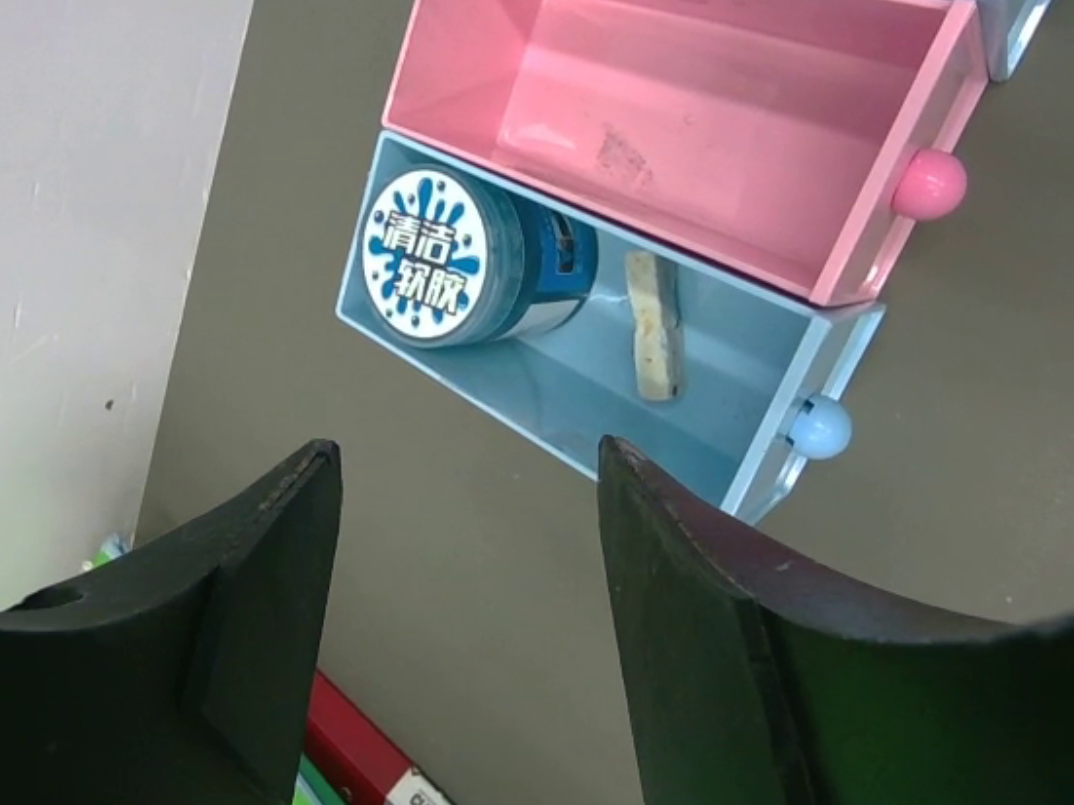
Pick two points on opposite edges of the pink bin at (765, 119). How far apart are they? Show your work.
Real span ~ 18.0 cm
Opposite edges: (398, 68), (959, 163)
Apparent span = sqrt((959 - 398)**2 + (163 - 68)**2) = 569 px
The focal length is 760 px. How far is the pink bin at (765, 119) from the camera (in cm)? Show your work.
Distance = focal length * real span / apparent span = 760 * 18.0 / 569 = 24.0 cm
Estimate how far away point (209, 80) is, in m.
0.429
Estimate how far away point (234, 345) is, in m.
0.453
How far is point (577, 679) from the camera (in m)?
0.326
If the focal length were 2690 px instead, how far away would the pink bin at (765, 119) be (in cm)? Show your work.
Distance = focal length * real span / apparent span = 2690 * 18.0 / 569 = 85.1 cm
